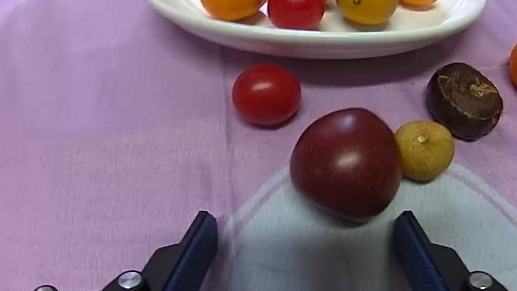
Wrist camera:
**Left or right: which way does the dark wrinkled fruit at [463, 98] travel to reach the purple cloth at [74, 129] in this shot?**
left

**Compared with 6.8 centimeters, is the red tomato at [267, 92] wider?**
No

**Which horizontal direction does the dark wrinkled fruit at [463, 98] take toward the red tomato at [267, 92] in this image, right or left?**
left

